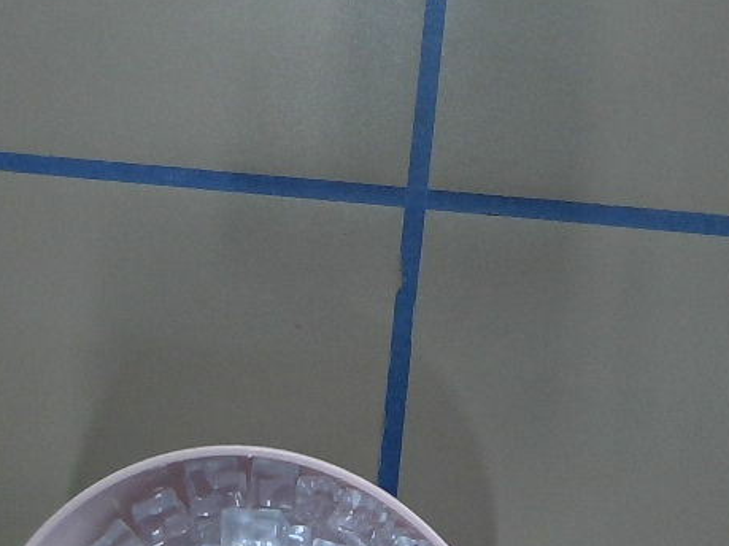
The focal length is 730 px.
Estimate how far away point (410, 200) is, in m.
0.36
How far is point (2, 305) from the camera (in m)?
0.38
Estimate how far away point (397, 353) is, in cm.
35.8
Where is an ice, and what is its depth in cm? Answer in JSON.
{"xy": [251, 532], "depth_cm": 28.9}
